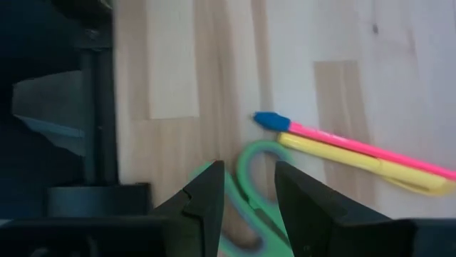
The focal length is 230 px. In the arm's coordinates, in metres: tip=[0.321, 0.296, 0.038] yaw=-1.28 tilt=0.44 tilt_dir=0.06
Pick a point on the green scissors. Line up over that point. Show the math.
Green scissors: at (245, 187)
Where the gripper would land: (235, 161)
Gap right in the picture ≈ 0.006 m
Gap up in the picture ≈ -0.018 m
Picture right, in the arm's axes = (cos(yaw), sin(yaw)) = (cos(-1.28), sin(-1.28)) = (0.287, -0.958)
Picture up, in the arm's axes = (-sin(yaw), cos(yaw)) = (0.958, 0.287)
Move = gap right × picture right + gap up × picture up = 0.006 × (0.287, -0.958) + (-0.018) × (0.958, 0.287) = (-0.016, -0.011) m
Target = tip + move = (0.321, 0.296) + (-0.016, -0.011) = (0.305, 0.285) m
Distance to move = √((-0.016)² + (-0.011)²) = 0.019 m
Lined up to begin with (within 0.02 m)? 0.019 < 0.02, so yes
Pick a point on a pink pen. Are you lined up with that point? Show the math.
Pink pen: at (357, 148)
Where the gripper would land: (235, 161)
Gap right in the picture ≈ 0.091 m
Gap up in the picture ≈ 0.009 m
Picture right, in the arm's axes = (cos(yaw), sin(yaw)) = (cos(-1.28), sin(-1.28)) = (0.287, -0.958)
Picture up, in the arm's axes = (-sin(yaw), cos(yaw)) = (0.958, 0.287)
Move = gap right × picture right + gap up × picture up = 0.091 × (0.287, -0.958) + 0.009 × (0.958, 0.287) = (0.035, -0.085) m
Target = tip + move = (0.321, 0.296) + (0.035, -0.085) = (0.356, 0.211) m
Distance to move = √(0.035² + (-0.085)²) = 0.092 m
Lined up (within 0.02 m)? 0.092 ≥ 0.02, so no
